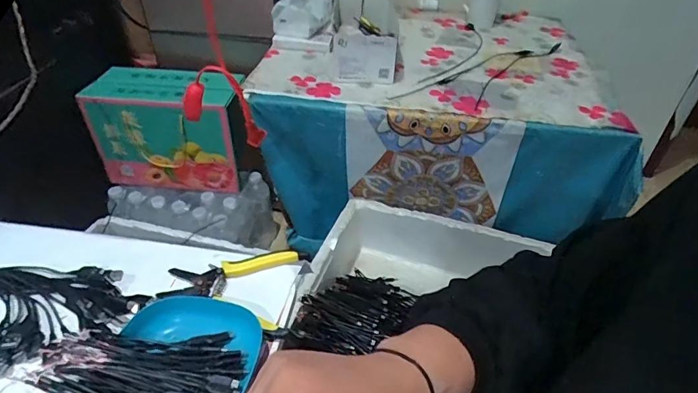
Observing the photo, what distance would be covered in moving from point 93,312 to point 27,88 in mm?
488

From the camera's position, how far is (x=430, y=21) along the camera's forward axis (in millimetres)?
1091

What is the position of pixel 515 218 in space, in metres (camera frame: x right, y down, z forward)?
(0.348, 0.045, 0.909)

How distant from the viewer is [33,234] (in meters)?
0.563

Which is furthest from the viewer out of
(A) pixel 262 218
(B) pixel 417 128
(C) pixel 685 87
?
(C) pixel 685 87

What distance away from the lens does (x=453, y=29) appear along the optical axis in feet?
3.504

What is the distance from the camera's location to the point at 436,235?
0.929 m

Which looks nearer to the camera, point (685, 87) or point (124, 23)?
point (124, 23)

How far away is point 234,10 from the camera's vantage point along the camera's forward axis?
41.34 inches

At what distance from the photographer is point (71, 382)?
1.244 ft

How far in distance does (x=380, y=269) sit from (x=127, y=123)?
2.114 feet

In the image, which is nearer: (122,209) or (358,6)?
(358,6)

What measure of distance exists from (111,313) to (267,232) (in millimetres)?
745

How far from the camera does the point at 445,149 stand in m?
0.815

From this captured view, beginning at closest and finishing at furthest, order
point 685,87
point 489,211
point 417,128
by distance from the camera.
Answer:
point 417,128 → point 489,211 → point 685,87

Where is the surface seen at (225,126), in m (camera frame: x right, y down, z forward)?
(-0.265, -0.151, 0.953)

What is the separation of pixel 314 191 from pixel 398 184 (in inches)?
6.91

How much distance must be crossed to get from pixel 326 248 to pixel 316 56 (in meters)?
0.403

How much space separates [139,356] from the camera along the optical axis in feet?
1.341

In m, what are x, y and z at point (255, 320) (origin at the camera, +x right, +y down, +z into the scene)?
(-0.095, 0.126, 0.446)

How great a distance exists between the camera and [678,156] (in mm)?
1705
